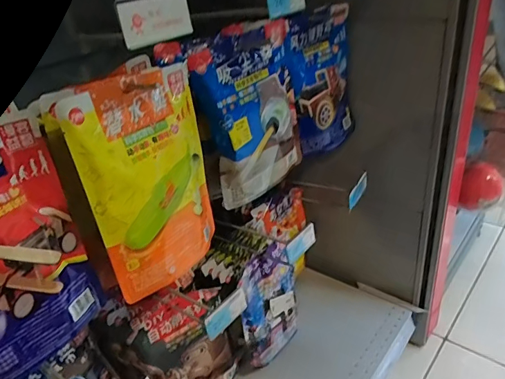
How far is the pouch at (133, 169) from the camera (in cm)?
52.7
